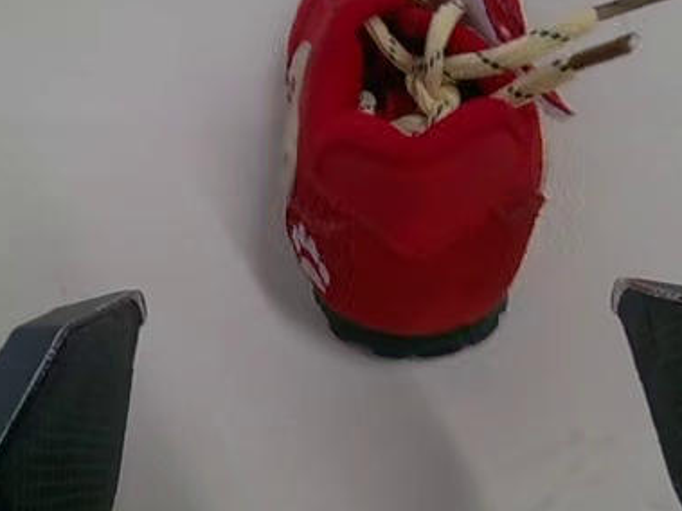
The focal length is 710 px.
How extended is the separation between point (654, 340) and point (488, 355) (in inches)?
3.26

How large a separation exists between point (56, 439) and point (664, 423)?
73mm

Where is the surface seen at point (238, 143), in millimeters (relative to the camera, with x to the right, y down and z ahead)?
(-32, -35, 219)

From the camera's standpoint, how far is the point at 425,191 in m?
0.149

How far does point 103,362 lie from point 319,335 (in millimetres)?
97

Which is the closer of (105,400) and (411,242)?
(105,400)

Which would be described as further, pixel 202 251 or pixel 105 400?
pixel 202 251

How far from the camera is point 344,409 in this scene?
166mm

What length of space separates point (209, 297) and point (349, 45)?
0.239 feet

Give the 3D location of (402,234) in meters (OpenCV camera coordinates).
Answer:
(0.013, -0.004, 0.154)

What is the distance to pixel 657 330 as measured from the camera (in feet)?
0.302

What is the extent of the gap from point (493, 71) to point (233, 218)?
3.25 inches

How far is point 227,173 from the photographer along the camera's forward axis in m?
0.212

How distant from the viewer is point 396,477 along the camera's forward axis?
15.6 cm

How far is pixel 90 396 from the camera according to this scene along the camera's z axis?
0.258 feet

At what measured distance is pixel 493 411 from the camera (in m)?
0.166

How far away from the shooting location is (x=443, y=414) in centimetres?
16.5

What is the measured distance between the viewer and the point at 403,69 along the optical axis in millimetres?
168

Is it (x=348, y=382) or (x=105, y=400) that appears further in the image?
(x=348, y=382)

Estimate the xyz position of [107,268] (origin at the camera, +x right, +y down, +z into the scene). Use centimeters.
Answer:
(-6.5, 0.4, 19.0)

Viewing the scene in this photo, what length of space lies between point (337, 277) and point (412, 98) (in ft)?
0.150
